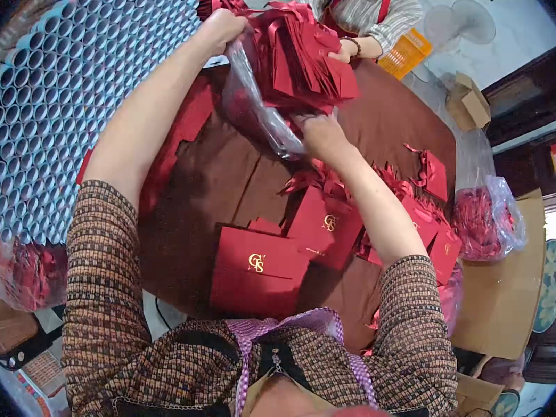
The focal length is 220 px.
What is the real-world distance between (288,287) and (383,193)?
0.737 ft

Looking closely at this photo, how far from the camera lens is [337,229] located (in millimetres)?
426

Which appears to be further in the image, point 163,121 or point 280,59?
point 280,59

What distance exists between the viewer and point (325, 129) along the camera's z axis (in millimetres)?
324

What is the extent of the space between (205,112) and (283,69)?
26.1cm

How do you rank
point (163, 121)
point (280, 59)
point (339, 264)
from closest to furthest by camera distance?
point (163, 121)
point (280, 59)
point (339, 264)

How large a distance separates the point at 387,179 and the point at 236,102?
0.416 m

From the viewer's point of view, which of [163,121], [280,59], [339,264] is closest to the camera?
[163,121]

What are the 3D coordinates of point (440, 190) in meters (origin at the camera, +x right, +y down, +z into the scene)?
(0.533, -0.057, 0.552)

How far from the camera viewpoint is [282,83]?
267 mm

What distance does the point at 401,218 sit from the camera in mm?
287

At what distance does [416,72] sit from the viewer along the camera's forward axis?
4.649 feet

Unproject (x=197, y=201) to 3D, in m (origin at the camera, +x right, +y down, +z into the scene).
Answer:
(-0.166, -0.015, 0.422)

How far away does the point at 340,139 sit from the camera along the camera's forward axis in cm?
31.6

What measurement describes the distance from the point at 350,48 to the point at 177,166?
45.7cm

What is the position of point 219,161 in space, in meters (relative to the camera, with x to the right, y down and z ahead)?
(-0.129, -0.102, 0.454)

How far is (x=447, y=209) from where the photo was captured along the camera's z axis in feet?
1.886

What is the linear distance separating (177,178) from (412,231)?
1.484ft

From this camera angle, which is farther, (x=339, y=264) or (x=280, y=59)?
(x=339, y=264)

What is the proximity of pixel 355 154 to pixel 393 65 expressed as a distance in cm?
166.8

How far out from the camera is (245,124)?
15.27 inches

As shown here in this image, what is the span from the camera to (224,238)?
14.44 inches
